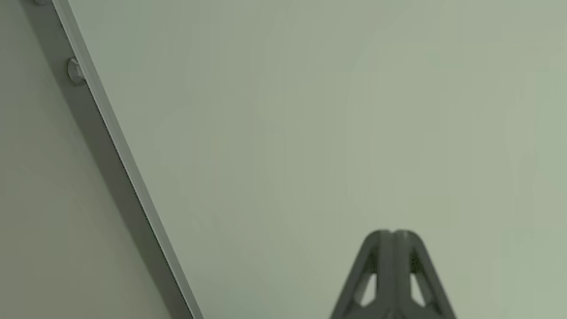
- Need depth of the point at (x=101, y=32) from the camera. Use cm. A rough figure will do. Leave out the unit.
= 64
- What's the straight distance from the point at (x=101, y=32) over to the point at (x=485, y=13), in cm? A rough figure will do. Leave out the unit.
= 45
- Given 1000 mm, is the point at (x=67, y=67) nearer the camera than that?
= Yes.
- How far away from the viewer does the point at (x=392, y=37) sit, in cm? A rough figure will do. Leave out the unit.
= 54
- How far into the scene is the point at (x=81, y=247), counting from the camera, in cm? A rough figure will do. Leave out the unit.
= 73
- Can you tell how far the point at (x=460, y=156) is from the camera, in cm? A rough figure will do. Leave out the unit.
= 59
